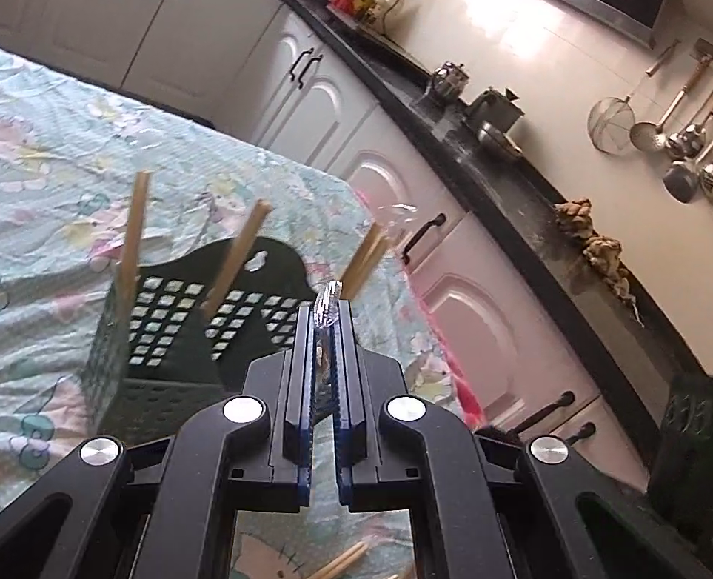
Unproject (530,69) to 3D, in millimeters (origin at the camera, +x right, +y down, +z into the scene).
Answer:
(587, -688, 1290)

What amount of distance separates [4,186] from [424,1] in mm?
1879

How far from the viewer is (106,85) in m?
1.414

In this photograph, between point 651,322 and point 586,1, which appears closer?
point 651,322

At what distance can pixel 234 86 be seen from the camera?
1624 mm

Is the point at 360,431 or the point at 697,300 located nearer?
the point at 360,431

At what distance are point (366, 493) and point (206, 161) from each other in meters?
0.591

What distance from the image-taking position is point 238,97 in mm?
1573

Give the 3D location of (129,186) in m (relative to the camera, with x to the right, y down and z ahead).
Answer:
(-0.254, -0.109, 0.457)

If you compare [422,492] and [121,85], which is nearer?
[422,492]

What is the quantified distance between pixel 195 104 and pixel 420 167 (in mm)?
1201

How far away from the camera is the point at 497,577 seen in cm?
4.9

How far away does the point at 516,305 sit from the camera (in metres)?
0.684

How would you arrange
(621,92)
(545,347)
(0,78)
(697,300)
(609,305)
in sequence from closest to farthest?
(0,78) < (545,347) < (609,305) < (697,300) < (621,92)

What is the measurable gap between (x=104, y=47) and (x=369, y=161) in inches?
44.83

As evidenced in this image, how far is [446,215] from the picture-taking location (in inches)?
31.90

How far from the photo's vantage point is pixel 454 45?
60.81 inches

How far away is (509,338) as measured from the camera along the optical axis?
686 mm

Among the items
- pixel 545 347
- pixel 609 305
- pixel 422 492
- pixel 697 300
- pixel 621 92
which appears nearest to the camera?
pixel 422 492

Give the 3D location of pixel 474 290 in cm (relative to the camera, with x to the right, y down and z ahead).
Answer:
(19.7, 0.5, 74.6)

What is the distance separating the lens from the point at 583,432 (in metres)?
0.566

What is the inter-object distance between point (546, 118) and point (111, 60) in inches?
60.27

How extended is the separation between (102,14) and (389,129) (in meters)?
1.143
